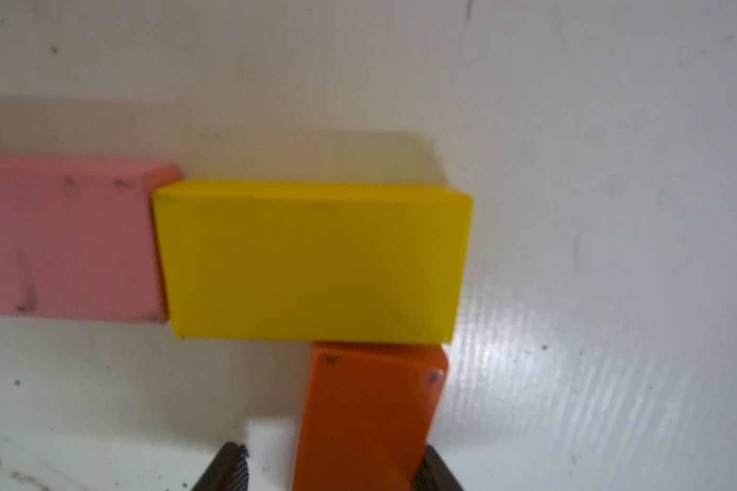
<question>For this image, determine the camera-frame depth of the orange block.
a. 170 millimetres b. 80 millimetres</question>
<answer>b</answer>
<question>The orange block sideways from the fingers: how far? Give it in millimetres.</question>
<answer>right 7 millimetres</answer>
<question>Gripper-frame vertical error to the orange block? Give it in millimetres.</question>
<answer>up 18 millimetres</answer>
